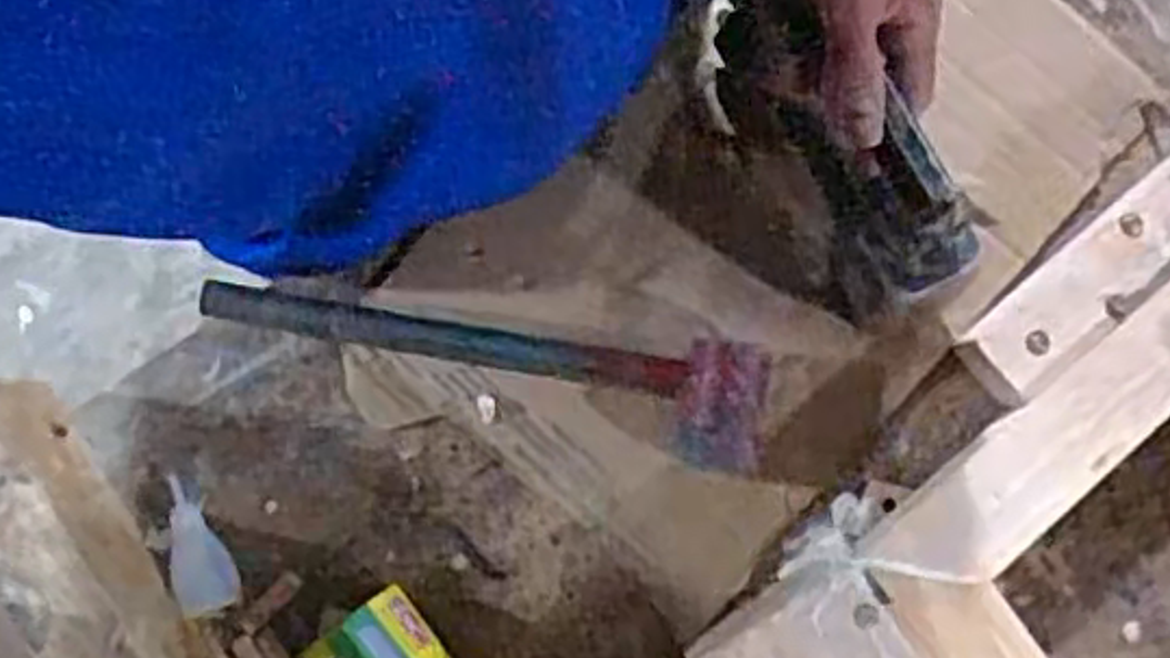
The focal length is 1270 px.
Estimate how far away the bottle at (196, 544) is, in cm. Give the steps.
Edges: (169, 474), (234, 605)
Physical size across the line of sight: about 8.0 cm
Apparent size = sqrt((234 - 169)^2 + (605 - 474)^2) = 146 px
Distance from the camera = focal length * physical size / apparent size = 1270 * 8.0 / 146 = 69.6 cm
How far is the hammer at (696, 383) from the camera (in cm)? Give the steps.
Edges: (201, 312), (765, 404)
Physical size across the line of sight: about 31.8 cm
Apparent size = sqrt((765 - 201)^2 + (404 - 312)^2) = 571 px
Distance from the camera = focal length * physical size / apparent size = 1270 * 31.8 / 571 = 70.7 cm
